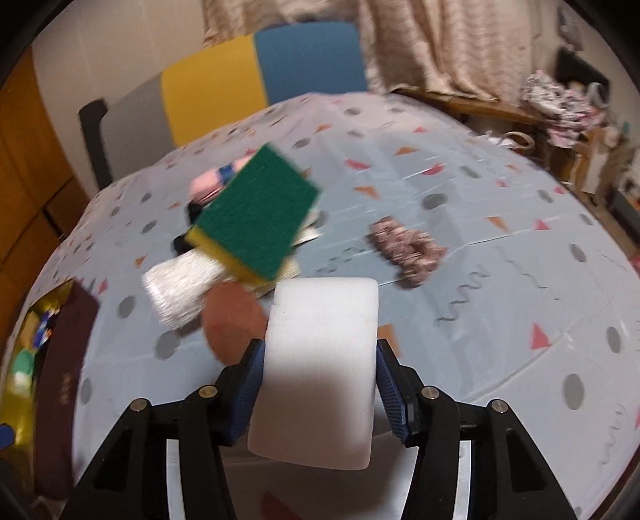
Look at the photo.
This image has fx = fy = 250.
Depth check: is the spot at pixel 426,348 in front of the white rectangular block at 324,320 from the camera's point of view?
no
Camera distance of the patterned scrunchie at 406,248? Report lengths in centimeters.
19.4 cm
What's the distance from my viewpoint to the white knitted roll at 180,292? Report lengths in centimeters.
15.0 cm
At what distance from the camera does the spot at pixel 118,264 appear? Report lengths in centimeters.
27.7 cm
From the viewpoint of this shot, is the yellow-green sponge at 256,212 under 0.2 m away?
yes
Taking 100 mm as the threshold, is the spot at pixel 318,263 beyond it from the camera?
yes
